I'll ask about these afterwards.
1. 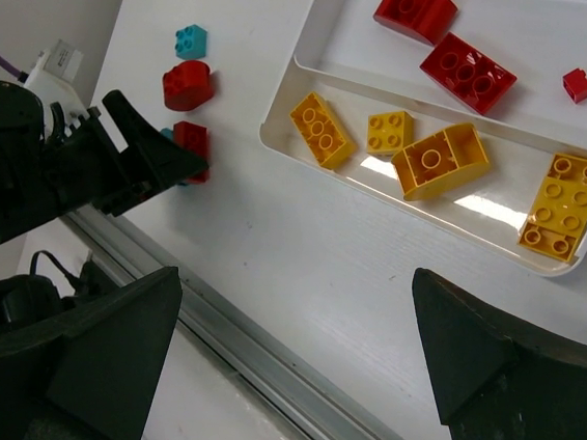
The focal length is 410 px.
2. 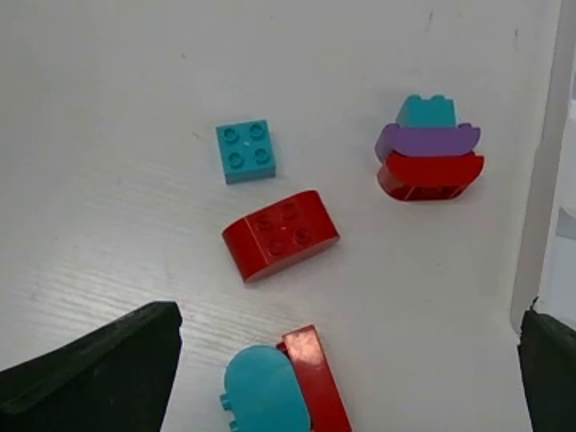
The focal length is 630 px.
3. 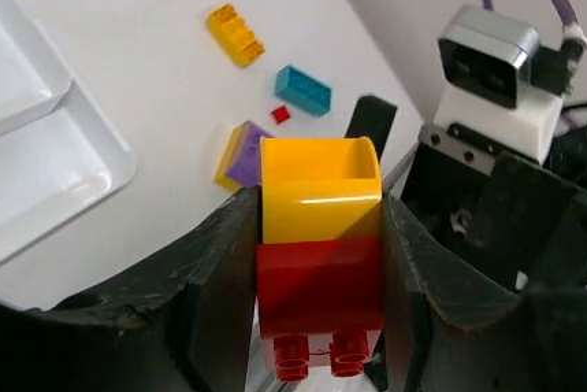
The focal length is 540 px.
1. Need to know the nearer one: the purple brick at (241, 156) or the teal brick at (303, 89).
The purple brick.
